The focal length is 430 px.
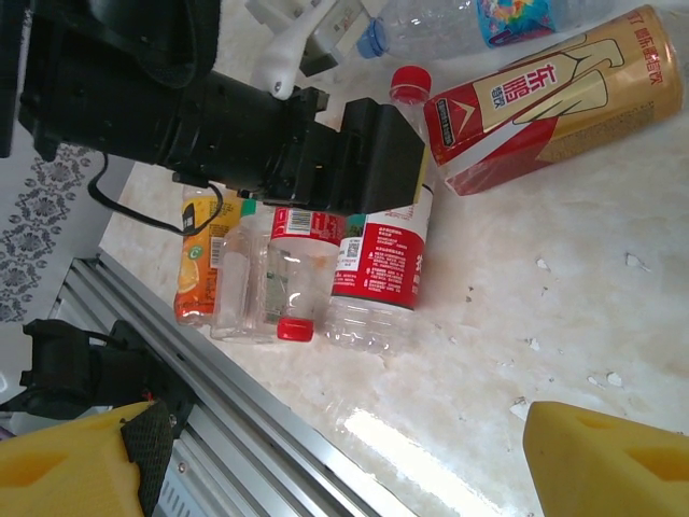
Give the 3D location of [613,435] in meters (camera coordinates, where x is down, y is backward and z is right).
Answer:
(0.030, -0.073, 0.047)

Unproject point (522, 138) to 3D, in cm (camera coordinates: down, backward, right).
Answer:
(-7.6, -25.7, 10.8)

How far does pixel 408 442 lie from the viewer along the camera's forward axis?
1.010 feet

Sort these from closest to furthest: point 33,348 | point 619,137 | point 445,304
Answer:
1. point 619,137
2. point 445,304
3. point 33,348

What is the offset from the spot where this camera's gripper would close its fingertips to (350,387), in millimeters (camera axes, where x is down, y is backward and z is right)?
(66, -253, 4)

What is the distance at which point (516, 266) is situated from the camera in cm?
29.4

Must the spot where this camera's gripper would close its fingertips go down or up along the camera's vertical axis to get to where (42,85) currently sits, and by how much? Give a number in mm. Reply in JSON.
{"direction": "up", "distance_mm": 97}

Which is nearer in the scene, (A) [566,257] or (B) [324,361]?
(A) [566,257]

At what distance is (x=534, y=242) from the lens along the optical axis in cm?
29.1

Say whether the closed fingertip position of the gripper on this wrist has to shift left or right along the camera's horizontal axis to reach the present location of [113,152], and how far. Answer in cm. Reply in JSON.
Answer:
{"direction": "left", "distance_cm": 9.4}

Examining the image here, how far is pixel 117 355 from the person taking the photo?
0.46 metres

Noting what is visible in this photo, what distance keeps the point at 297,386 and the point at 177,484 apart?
18.5 cm

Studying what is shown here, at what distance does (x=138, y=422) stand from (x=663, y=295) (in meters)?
0.28

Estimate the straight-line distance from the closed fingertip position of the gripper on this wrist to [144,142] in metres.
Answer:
0.14

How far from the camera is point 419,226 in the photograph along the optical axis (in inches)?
12.01

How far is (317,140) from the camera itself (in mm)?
208

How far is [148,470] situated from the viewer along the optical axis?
8.4 centimetres

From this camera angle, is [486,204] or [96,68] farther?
[486,204]

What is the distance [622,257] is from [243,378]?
1.104 feet

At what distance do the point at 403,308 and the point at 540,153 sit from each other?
0.14m

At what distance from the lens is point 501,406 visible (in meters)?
0.28

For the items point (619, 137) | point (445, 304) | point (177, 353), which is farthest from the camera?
point (177, 353)

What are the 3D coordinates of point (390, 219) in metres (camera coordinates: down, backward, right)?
(-0.030, -0.295, 0.032)

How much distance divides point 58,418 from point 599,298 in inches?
18.96

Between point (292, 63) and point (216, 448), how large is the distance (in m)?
0.36

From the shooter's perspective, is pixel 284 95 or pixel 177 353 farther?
pixel 177 353

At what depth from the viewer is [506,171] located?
11.24 inches
